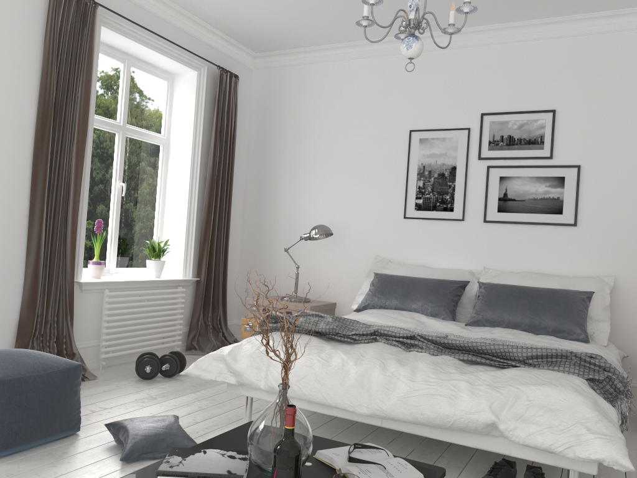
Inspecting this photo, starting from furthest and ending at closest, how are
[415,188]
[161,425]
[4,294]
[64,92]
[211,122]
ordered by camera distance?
1. [211,122]
2. [415,188]
3. [64,92]
4. [4,294]
5. [161,425]

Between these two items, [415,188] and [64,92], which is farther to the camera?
[415,188]

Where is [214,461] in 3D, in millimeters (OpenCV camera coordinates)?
(-328, 700, 1736)

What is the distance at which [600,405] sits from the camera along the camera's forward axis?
236 cm

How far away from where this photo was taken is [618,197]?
4.25 metres

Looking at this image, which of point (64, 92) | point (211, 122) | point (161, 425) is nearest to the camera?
point (161, 425)

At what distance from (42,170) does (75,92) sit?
62 cm

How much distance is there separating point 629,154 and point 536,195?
724mm

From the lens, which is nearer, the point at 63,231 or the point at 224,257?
the point at 63,231

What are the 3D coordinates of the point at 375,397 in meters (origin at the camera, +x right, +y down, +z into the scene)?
(0.27, 0.75, 2.60)

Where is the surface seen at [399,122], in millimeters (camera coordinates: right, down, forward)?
(745, -1079, 5104)

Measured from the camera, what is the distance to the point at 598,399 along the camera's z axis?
7.79 ft

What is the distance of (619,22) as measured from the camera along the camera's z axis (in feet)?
14.0

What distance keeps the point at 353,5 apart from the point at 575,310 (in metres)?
2.89

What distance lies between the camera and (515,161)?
4613 mm

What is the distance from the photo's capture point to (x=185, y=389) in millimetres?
3836

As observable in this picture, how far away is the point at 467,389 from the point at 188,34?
4016mm

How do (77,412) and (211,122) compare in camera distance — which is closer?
(77,412)

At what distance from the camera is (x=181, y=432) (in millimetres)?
2696

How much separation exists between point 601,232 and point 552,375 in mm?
2183

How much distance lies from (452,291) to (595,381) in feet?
5.76

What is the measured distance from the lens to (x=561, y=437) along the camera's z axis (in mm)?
2178

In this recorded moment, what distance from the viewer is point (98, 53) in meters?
4.16
